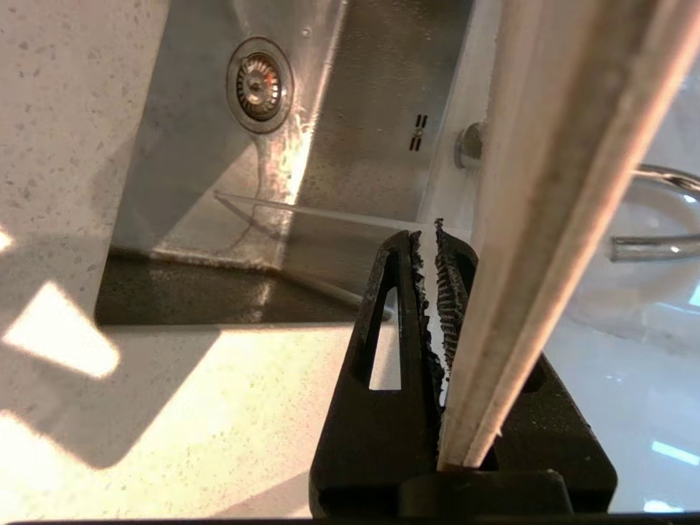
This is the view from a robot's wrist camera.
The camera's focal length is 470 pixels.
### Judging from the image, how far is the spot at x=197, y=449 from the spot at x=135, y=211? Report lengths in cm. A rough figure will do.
about 27 cm

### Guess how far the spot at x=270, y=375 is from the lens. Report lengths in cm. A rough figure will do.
about 42 cm

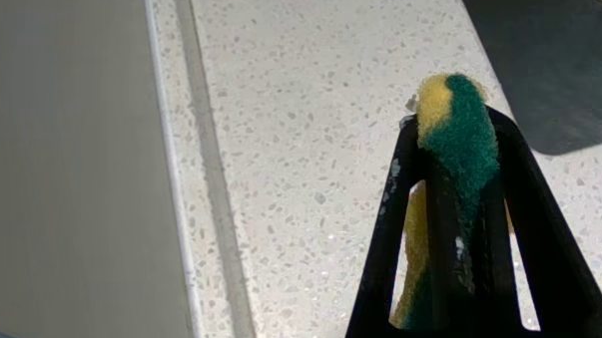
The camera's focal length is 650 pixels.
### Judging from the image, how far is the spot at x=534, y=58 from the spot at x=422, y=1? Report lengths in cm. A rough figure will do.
about 28 cm

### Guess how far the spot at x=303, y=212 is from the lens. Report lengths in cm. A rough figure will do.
about 33 cm

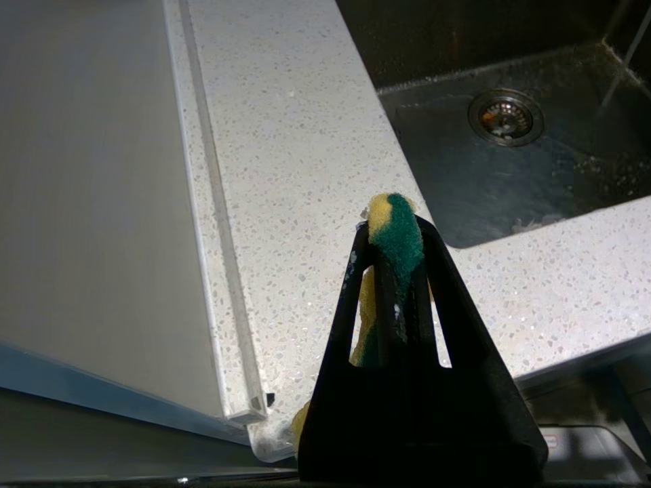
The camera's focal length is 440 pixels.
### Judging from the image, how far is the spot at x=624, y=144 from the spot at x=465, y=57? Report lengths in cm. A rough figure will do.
about 28 cm

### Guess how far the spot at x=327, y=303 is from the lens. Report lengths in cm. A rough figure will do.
about 32 cm

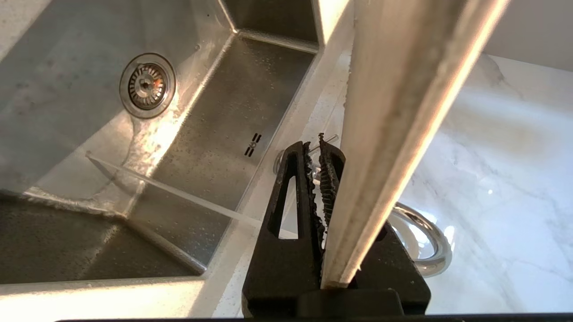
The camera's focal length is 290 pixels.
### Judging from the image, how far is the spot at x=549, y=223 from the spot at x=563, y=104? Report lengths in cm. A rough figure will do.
about 25 cm

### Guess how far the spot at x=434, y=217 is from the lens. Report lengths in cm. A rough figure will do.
about 55 cm

